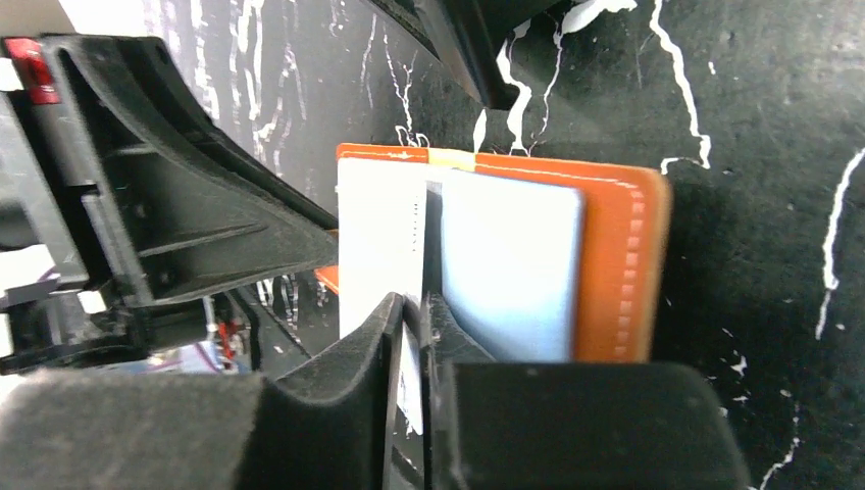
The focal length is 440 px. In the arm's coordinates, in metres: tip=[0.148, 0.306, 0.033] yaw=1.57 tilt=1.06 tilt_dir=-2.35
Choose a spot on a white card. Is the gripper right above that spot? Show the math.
White card: pixel (378, 235)
Going straight down, the gripper lands at: (410, 301)
Offset right in the image ≈ -0.019 m
Offset up in the image ≈ 0.020 m
Image right, in the arm's axes = (cos(yaw), sin(yaw)) = (cos(1.57), sin(1.57)) = (0.001, 1.000)
Image up, in the arm's axes = (-sin(yaw), cos(yaw)) = (-1.000, 0.001)
Move = offset right * image right + offset up * image up = -0.019 * (0.001, 1.000) + 0.020 * (-1.000, 0.001) = (-0.020, -0.019) m
Goal = tip + move = (0.148, 0.306) + (-0.020, -0.019) = (0.128, 0.287) m
Distance to move = sqrt((-0.020)^2 + (-0.019)^2) = 0.028 m
Lined up (within 0.02 m)? 0.028 >= 0.02, so no
